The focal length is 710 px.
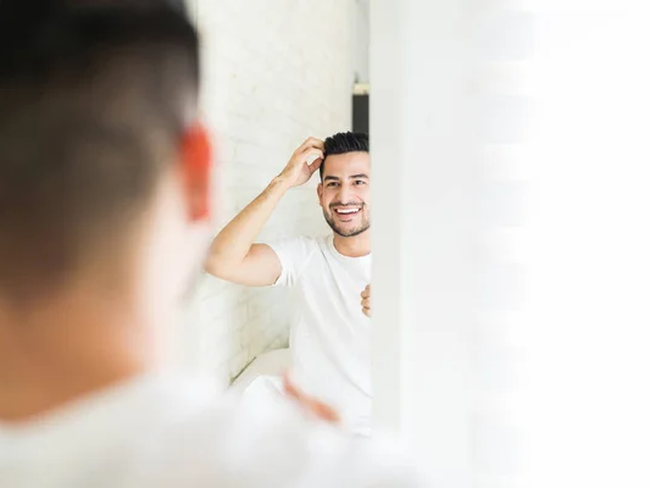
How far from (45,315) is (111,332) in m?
0.04

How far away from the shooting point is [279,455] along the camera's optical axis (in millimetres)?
426

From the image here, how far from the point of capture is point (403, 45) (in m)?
0.65

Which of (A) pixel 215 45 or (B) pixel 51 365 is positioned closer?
(B) pixel 51 365

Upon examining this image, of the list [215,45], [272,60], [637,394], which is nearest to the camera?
[637,394]

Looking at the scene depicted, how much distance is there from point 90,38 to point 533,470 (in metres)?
0.50

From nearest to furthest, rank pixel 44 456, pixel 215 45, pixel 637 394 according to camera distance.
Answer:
pixel 44 456
pixel 637 394
pixel 215 45

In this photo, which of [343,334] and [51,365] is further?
[343,334]

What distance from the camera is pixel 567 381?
2.06ft

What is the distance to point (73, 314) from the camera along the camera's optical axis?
432mm

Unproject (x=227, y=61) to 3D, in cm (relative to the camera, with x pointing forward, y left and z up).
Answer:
(220, 30, 57)

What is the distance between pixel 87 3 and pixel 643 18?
0.44 meters

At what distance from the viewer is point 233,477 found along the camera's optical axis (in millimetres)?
408

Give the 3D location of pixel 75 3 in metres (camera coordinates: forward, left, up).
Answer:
(0.43, 0.15, 0.15)

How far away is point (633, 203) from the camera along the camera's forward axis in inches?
24.0

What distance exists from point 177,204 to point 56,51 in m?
0.12

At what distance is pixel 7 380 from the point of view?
1.40 feet

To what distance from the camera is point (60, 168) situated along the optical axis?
431mm

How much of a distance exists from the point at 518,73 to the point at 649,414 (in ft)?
1.03

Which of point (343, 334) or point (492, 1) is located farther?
point (343, 334)

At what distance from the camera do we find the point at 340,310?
2.16 metres

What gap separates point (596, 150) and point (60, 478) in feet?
1.59

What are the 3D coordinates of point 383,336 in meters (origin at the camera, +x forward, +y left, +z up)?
(0.68, -0.06, -0.09)
